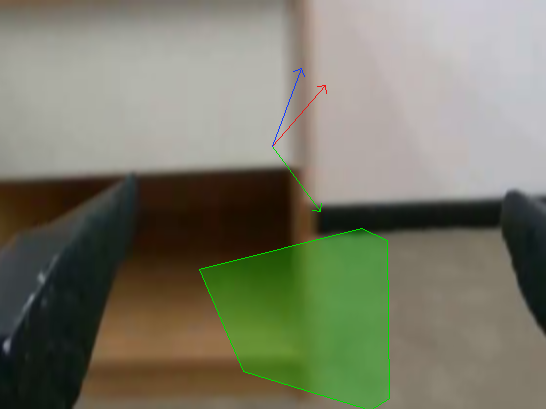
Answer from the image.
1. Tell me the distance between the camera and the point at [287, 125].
50.7 centimetres
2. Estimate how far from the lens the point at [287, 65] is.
47.8 centimetres
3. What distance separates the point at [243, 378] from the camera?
66.9 centimetres
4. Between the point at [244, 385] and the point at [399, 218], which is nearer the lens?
the point at [244, 385]
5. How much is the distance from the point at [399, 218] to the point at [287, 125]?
49.0 centimetres
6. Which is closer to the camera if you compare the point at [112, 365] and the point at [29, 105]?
the point at [29, 105]
